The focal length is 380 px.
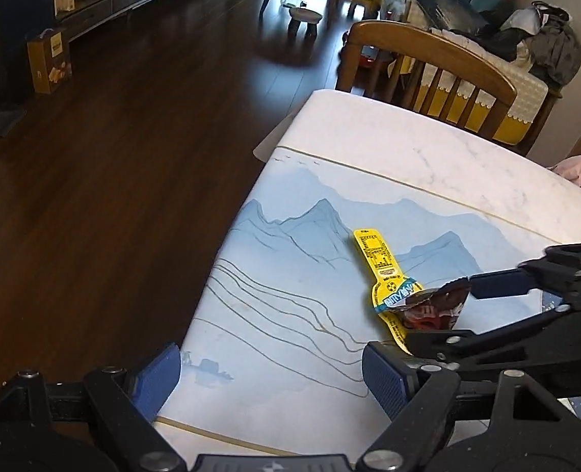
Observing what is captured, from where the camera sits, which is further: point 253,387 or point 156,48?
point 156,48

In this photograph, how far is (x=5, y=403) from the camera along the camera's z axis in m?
0.067

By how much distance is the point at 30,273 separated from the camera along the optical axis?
1.006 metres

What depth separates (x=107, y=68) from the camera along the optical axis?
6.257 ft

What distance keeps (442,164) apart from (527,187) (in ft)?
0.504

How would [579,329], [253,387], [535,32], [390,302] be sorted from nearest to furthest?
[579,329] → [253,387] → [390,302] → [535,32]

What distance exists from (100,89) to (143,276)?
124.3 cm

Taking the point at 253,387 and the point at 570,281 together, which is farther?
the point at 253,387

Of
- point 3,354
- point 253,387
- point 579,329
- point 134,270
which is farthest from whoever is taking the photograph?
point 134,270

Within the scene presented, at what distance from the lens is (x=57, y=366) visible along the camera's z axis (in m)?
0.851

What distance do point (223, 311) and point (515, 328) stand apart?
18.4 cm

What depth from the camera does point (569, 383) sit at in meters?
0.119

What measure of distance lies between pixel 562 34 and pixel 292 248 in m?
2.157

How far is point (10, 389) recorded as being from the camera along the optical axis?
0.234ft

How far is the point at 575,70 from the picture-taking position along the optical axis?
1.489m

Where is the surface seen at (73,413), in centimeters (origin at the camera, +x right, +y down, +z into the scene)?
(-5.7, 4.7, 8.1)

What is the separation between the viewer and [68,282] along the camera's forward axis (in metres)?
1.024

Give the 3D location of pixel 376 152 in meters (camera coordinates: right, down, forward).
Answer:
(0.100, -0.096, 0.426)

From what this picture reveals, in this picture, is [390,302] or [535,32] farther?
[535,32]

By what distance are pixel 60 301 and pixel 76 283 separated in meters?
0.077

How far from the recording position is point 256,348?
0.244 metres

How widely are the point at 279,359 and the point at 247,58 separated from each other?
2373 millimetres

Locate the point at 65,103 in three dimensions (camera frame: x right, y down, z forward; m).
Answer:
(-1.121, -0.688, 1.608)
